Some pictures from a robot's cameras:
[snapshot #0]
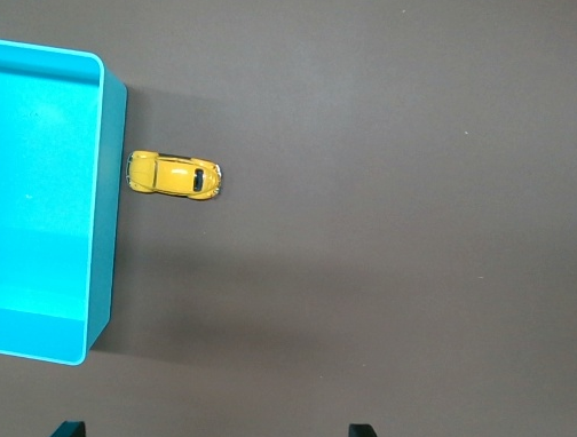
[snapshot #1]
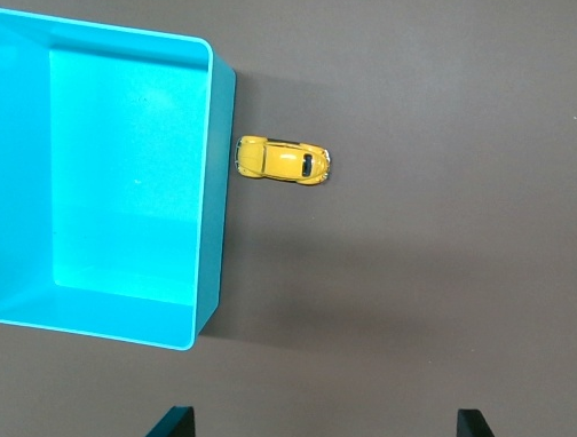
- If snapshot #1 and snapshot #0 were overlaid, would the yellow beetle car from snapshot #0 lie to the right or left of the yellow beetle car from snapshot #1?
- left
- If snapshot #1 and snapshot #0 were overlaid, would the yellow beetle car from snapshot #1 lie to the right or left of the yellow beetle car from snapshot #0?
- right
